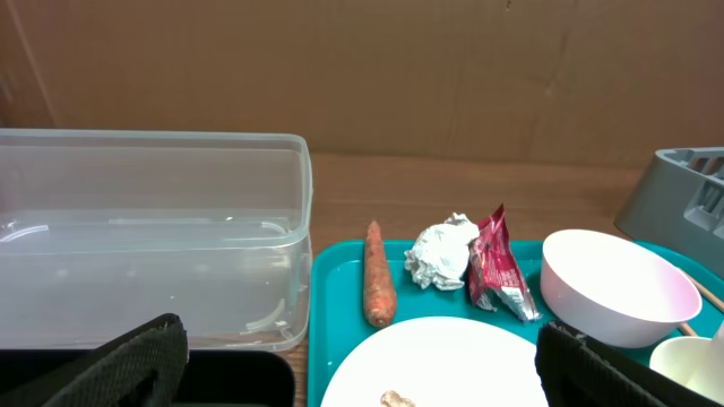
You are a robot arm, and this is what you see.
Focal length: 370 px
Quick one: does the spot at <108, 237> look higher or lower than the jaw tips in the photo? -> higher
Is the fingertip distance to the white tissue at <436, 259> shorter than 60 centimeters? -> yes
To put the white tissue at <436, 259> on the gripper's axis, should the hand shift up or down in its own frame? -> down
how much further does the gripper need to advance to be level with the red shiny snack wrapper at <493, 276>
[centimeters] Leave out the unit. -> 20.1
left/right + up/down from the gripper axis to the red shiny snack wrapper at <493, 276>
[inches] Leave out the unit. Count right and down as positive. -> [+4.7, +5.3]
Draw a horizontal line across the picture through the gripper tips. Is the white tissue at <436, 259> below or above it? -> above
